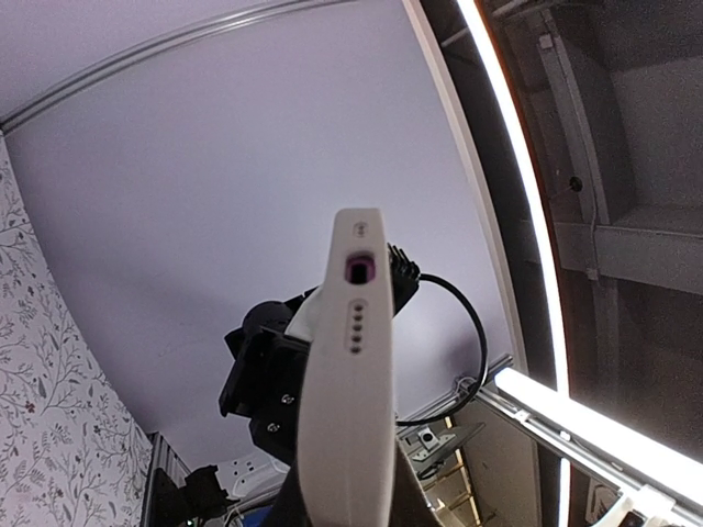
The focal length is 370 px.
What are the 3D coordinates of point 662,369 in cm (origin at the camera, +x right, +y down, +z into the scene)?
(256.3, 90.5, 221.1)

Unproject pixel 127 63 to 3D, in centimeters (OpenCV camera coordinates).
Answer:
(-42.8, -38.0, 57.5)

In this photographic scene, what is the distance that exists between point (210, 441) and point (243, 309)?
0.336 m

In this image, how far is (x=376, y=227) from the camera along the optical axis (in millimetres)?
95

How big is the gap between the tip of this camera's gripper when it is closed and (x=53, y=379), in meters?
0.561

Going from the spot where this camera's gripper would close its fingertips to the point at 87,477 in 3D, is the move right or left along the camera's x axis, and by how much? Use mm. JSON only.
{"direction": "left", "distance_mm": 367}

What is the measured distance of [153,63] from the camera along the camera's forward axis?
0.605m

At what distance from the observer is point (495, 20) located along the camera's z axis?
1914 mm

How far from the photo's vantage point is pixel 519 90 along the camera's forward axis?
2.446 metres

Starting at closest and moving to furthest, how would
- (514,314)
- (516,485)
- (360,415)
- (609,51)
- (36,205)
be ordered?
(360,415), (36,205), (609,51), (514,314), (516,485)

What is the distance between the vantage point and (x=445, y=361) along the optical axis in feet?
3.073

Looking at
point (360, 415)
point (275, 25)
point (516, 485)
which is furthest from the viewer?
point (516, 485)

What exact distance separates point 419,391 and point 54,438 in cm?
81.6

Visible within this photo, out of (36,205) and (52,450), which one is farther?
(36,205)

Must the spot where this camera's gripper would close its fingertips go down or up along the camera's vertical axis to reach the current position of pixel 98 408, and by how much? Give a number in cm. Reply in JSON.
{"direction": "down", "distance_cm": 20.7}

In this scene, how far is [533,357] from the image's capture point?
306.6 centimetres

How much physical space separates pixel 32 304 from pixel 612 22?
299.1 centimetres

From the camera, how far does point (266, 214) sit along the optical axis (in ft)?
2.400

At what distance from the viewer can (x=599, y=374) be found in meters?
2.531

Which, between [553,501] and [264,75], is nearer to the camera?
[264,75]

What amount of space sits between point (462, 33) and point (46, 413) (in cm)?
270.1

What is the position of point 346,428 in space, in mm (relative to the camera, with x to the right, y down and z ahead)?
(0, 29, 60)

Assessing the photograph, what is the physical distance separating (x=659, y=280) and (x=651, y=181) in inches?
28.48

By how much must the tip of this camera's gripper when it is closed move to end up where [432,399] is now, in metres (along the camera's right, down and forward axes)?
(0.225, 0.325, 0.845)

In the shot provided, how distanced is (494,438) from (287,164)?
432.0cm

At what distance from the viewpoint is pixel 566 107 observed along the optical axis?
1.971m

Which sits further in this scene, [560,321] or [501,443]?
[501,443]
